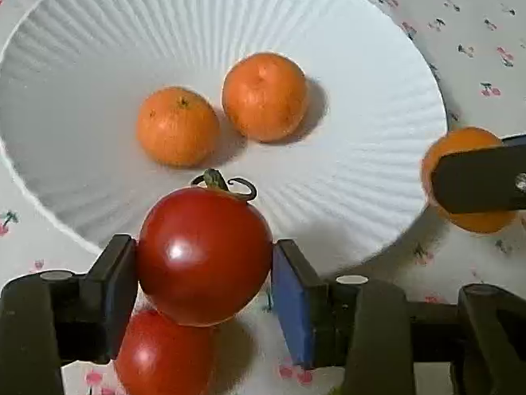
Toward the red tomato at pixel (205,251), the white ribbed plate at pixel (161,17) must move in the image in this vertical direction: down.
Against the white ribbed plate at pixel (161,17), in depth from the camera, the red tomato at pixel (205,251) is closer.
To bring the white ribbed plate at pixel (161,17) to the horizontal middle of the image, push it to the right.
